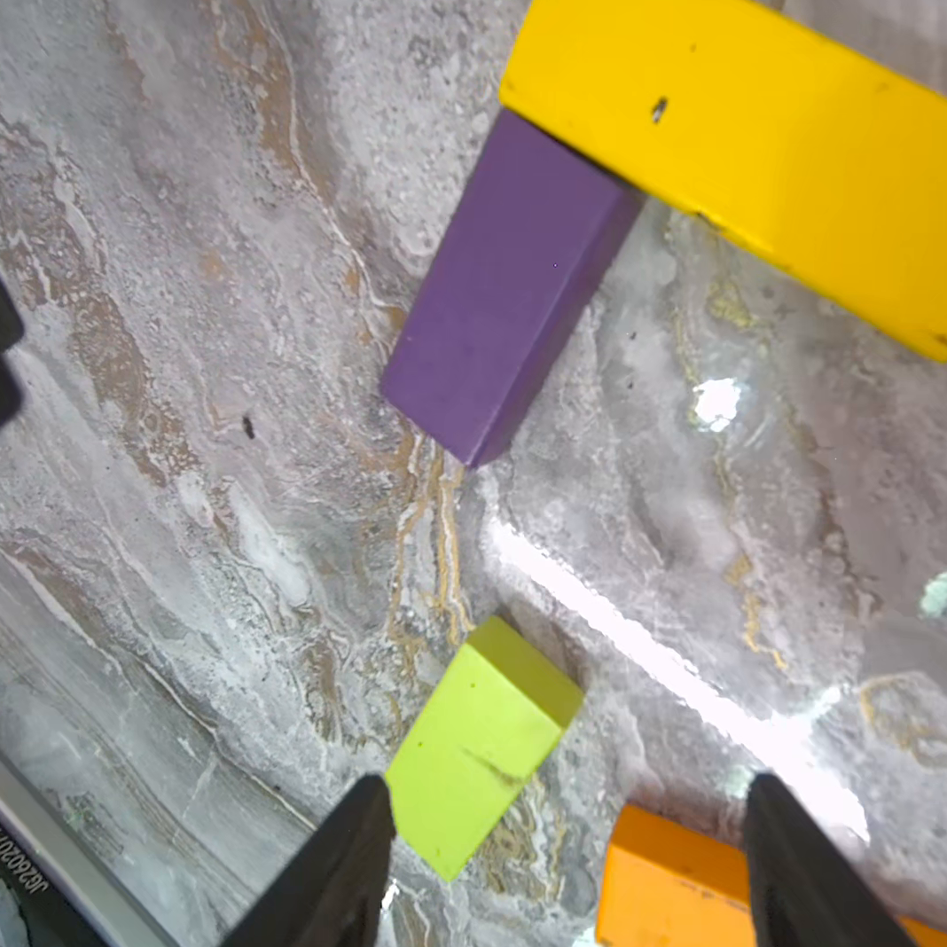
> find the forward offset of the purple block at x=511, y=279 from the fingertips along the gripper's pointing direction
About 57 mm
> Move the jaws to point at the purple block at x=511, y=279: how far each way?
Left 11 mm; up 67 mm
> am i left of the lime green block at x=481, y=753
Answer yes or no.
No
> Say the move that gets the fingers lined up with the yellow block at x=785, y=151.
Right 35 mm; up 88 mm
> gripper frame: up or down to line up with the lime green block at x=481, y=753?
Down
